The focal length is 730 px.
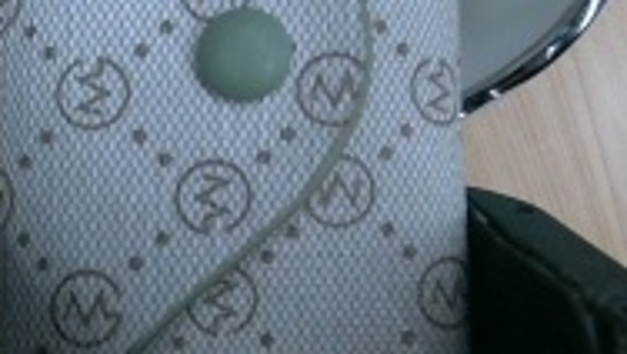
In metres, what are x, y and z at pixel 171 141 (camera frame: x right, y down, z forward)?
(-0.016, -0.004, 0.080)

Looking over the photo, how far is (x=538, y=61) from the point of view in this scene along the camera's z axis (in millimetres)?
144

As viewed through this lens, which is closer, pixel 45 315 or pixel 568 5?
pixel 45 315

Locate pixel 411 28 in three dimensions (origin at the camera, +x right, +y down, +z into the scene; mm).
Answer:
(11, -17, 87)

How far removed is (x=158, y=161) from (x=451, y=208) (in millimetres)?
35

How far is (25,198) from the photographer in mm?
78

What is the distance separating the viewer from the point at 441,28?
88 millimetres

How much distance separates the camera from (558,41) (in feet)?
0.467

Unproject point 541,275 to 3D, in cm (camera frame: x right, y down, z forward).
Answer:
(2.3, 1.0, 8.1)

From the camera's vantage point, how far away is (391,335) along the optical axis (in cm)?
8.6

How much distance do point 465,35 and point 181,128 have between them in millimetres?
95

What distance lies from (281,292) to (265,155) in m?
0.015

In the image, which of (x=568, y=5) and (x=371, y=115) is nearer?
(x=371, y=115)

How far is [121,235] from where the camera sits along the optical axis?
7.8cm

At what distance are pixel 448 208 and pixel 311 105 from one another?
0.020 m

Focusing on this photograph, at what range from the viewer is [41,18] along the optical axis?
0.253 feet

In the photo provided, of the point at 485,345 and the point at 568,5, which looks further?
the point at 568,5

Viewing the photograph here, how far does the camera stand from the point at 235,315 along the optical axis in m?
0.081

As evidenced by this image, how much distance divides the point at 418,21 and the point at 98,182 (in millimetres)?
41

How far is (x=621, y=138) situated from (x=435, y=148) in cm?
22.5

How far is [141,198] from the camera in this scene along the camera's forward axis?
79 mm
